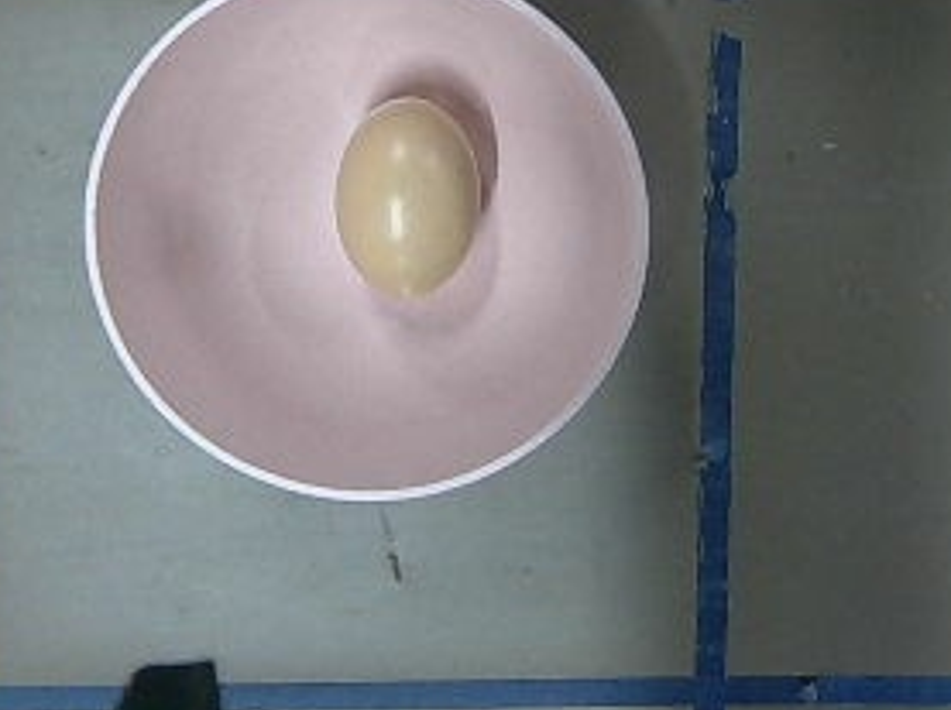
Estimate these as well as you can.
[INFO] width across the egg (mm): 42
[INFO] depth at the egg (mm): 454
